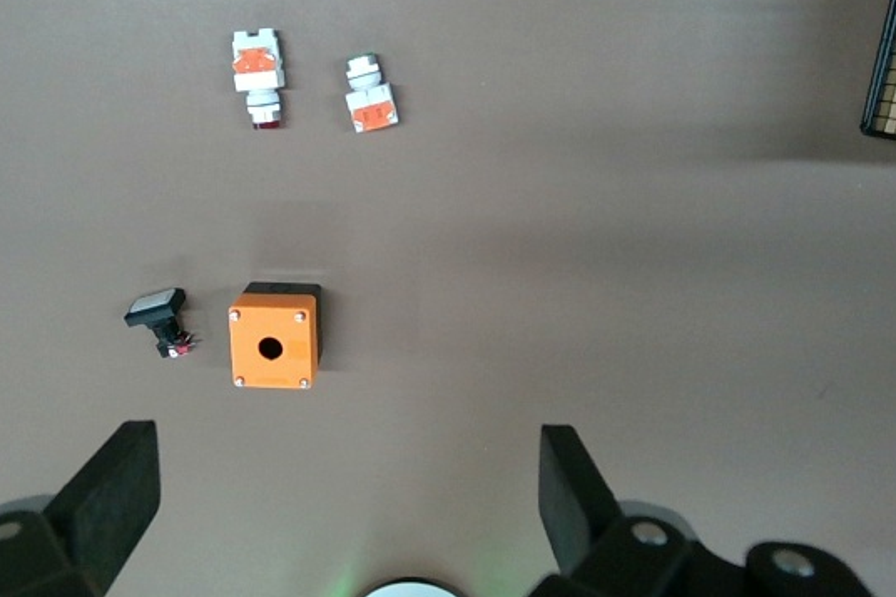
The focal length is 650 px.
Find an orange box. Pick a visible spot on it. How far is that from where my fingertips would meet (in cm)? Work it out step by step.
Where the fingertips would meet: at (349, 461), depth: about 16.4 cm
Orange box: at (274, 321), depth: about 56.4 cm
Forward = object depth - fingertip depth = 56.4 - 16.4 = 40.0 cm
Right of the fingertips: about -9.0 cm
Down from the fingertips: about 3.0 cm
Total distance = sqrt(forward^2 + right^2 + down^2) = sqrt(40.0^2 + (-9.0)^2 + 3.0^2) = 41.1 cm
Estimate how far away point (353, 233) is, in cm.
60.3
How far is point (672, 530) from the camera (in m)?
0.106
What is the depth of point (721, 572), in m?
0.103
